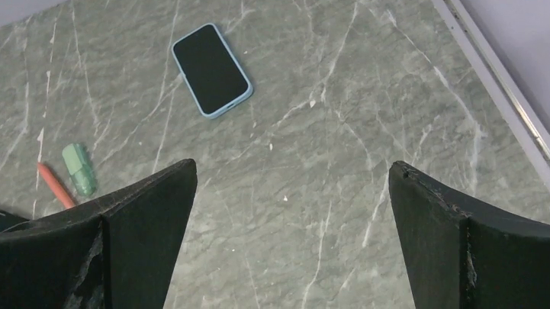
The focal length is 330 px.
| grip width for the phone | 7.6 cm |
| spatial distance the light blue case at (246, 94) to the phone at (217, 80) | 4.9 cm |
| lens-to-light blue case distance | 43.5 cm |
